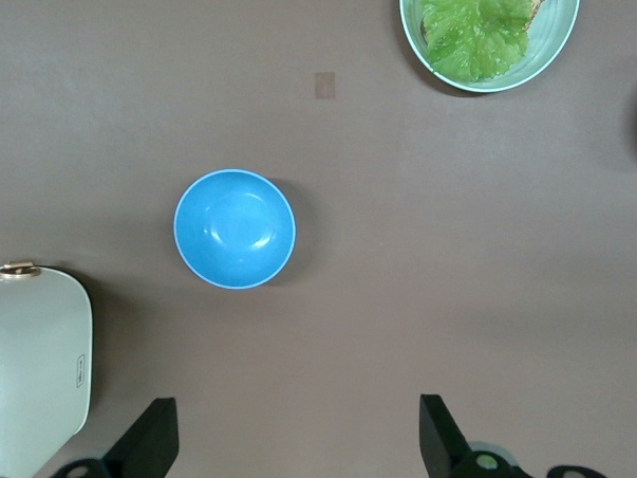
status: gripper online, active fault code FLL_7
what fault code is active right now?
the active fault code is FLL_7.
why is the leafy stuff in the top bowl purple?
it isn't purple, the leafy stuff in the top bowl is bright green.
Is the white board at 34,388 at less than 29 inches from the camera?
Yep.
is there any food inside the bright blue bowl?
no, the bright blue bowl is empty.
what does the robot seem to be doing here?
it looks like it's handling food and bowls on a table, maybe putting together a simple meal.
